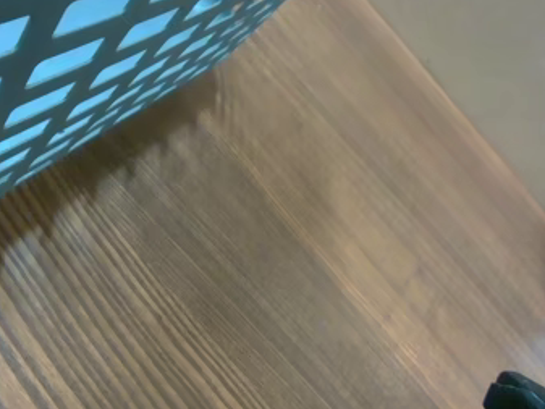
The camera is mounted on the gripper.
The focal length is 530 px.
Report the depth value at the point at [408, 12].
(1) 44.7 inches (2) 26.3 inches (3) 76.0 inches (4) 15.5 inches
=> (2)
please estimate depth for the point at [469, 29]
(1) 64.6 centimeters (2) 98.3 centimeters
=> (1)
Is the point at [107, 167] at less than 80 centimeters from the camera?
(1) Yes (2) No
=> (1)
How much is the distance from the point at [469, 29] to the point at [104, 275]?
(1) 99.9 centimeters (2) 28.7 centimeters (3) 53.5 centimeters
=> (3)
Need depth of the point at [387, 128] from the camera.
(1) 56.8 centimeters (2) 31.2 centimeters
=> (1)
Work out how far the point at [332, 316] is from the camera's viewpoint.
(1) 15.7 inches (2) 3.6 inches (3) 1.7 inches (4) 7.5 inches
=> (1)
